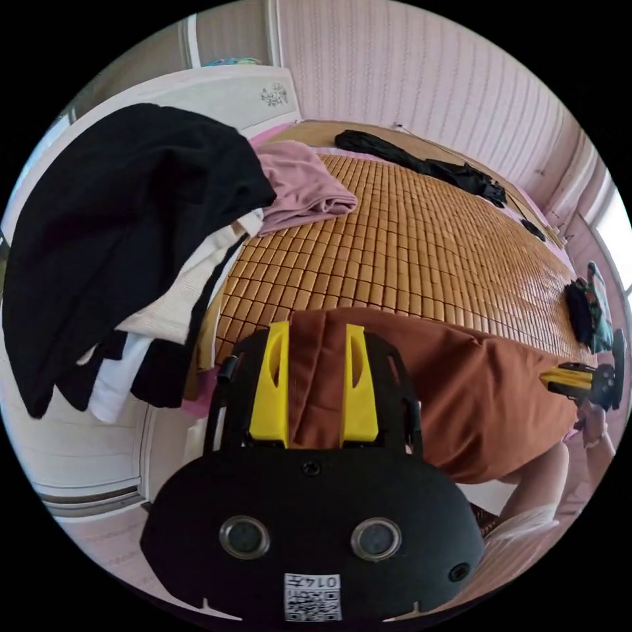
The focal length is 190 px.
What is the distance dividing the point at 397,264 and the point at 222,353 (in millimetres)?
431

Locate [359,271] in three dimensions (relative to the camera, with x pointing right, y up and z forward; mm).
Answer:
(89, 109, 392)

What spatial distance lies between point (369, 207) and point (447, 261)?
0.919 feet

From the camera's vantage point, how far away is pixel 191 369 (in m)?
0.275

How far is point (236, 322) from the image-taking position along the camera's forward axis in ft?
1.144

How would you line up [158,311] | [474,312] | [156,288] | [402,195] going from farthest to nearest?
[402,195], [474,312], [158,311], [156,288]

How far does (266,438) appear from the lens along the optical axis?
5.9 cm

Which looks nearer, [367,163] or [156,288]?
[156,288]

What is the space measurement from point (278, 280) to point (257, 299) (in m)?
0.061

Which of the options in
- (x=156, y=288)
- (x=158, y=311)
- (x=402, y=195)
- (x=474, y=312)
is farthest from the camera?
(x=402, y=195)

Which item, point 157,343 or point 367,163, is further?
point 367,163

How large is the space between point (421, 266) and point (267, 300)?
1.208ft

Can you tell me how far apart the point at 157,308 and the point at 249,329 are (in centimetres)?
20.1

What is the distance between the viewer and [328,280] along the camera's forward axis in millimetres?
381

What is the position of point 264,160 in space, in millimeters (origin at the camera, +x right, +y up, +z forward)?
(-172, 515, 442)

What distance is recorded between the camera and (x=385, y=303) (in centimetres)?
35.7

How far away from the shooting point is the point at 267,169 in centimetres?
43.3

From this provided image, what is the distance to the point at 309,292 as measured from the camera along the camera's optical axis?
1.213 feet

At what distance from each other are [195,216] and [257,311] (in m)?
0.257

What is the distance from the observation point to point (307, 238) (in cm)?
43.3

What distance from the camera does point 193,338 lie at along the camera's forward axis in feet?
0.752

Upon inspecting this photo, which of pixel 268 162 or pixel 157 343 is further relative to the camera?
pixel 268 162

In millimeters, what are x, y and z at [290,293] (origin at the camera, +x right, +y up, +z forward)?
(-57, 57, 370)
